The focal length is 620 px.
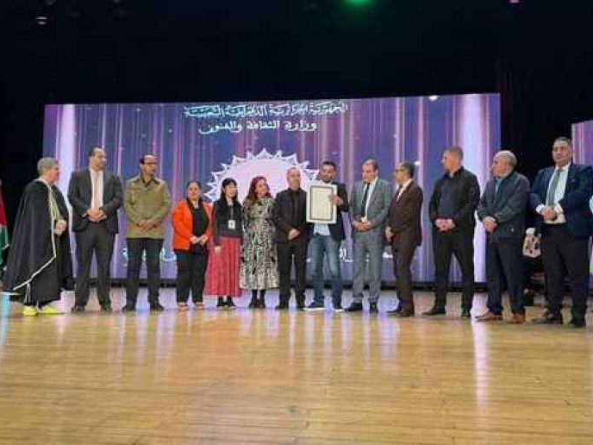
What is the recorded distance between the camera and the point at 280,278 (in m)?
5.17

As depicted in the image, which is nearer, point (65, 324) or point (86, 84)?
point (65, 324)

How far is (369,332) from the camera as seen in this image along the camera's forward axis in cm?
333

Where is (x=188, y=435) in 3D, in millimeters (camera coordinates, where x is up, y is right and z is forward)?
(-460, -234, 1354)

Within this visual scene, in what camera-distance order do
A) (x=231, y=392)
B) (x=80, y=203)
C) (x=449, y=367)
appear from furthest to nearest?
1. (x=80, y=203)
2. (x=449, y=367)
3. (x=231, y=392)

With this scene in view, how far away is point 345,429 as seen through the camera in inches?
54.8

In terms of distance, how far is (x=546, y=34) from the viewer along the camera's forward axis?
7.37 m

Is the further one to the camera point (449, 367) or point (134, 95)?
point (134, 95)

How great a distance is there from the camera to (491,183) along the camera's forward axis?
4.32 metres

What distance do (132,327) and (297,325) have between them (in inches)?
37.0

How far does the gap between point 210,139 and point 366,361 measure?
6.87 metres

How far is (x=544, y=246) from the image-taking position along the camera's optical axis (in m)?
3.96

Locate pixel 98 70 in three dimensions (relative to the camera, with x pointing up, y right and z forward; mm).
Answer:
(2153, -2795, 8901)

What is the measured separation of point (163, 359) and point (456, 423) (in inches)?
50.0

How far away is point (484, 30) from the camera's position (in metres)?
7.82

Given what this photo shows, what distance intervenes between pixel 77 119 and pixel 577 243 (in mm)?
7380

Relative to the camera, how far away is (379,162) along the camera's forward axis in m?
8.49

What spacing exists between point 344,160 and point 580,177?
4.87 metres

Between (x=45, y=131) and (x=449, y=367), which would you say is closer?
(x=449, y=367)

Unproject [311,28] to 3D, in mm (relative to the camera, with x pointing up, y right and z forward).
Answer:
(2573, 202, 8241)

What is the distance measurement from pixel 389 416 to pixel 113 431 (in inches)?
25.1

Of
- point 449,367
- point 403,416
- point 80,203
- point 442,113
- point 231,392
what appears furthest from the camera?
point 442,113

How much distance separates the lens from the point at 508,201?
13.6 feet
